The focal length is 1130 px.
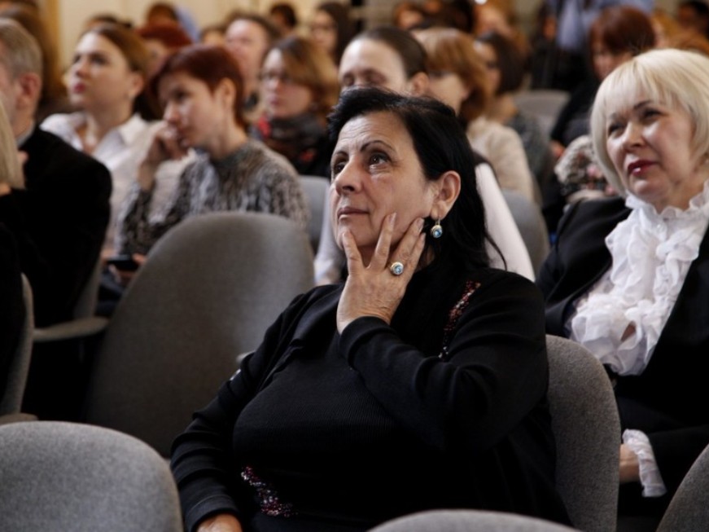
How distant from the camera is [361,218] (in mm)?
1895

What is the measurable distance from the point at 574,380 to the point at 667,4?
32.8ft

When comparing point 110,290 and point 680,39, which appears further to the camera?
point 680,39

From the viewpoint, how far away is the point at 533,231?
308cm

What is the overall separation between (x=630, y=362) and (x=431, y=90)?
150 centimetres

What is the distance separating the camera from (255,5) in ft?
30.3

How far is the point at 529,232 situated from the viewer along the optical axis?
3.08 m

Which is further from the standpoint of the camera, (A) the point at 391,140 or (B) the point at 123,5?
(B) the point at 123,5

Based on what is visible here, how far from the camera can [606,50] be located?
4836 mm

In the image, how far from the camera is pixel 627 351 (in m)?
2.24

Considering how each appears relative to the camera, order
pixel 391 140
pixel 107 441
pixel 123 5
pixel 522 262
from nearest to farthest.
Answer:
pixel 107 441, pixel 391 140, pixel 522 262, pixel 123 5

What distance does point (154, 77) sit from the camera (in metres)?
3.71

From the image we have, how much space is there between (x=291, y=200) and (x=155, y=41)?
8.61 feet

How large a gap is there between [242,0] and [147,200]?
18.6ft

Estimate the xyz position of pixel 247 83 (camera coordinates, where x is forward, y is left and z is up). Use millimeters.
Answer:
(6367, 599, 1024)

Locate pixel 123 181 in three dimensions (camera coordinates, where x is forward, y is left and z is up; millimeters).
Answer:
(4123, 841, 308)

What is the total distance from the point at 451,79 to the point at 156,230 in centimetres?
124

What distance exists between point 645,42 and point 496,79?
3.11 feet

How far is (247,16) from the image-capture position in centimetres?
670

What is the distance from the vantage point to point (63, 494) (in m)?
1.48

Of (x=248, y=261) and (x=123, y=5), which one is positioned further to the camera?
(x=123, y=5)

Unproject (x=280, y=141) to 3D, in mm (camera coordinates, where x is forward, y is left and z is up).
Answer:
(4740, 310, 521)

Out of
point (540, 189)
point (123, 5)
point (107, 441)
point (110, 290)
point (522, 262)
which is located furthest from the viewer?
point (123, 5)
